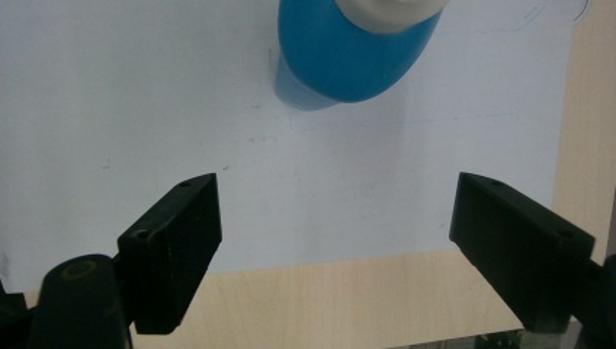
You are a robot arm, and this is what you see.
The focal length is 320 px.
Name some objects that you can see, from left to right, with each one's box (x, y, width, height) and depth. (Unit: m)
- white paper sheet: [0, 0, 578, 291]; 0.241 m
- blue bottle: [276, 0, 171, 111]; 0.094 m

